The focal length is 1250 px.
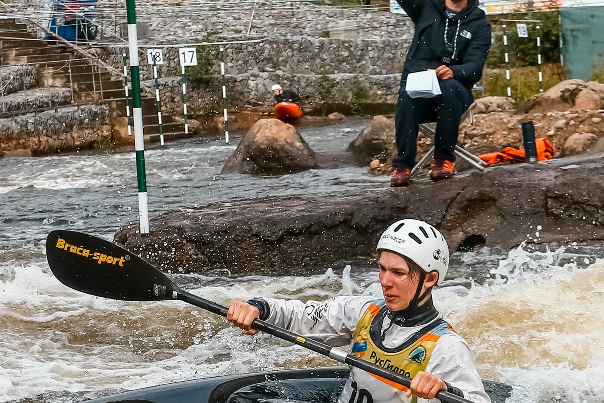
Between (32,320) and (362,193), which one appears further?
(362,193)

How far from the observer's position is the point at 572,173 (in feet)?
27.6

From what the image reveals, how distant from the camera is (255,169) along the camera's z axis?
13.0 metres

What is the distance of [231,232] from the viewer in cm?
809

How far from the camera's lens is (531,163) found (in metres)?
8.78

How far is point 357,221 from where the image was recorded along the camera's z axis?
807cm

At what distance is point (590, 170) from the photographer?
27.8 feet

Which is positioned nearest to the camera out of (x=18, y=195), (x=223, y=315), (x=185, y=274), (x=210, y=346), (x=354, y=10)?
(x=223, y=315)

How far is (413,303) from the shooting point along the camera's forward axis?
13.4 ft

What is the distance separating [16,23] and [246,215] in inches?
529

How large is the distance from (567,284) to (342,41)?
15113mm

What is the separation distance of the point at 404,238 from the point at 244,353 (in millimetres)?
2622

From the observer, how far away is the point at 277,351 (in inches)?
256

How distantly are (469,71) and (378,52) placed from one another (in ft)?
45.5

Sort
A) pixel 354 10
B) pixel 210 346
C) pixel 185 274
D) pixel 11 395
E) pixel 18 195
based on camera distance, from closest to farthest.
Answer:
pixel 11 395
pixel 210 346
pixel 185 274
pixel 18 195
pixel 354 10

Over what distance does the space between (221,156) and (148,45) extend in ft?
17.9

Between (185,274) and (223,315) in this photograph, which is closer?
(223,315)

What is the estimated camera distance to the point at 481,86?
58.5 ft

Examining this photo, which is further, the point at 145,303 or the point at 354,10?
the point at 354,10

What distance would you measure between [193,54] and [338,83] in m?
2.82

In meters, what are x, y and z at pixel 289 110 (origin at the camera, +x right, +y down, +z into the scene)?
(-0.18, -1.35, 18.66)

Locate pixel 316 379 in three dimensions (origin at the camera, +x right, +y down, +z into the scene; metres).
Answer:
(0.05, 0.64, 4.48)

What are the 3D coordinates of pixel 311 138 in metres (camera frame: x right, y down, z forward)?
(0.14, -0.85, 16.97)
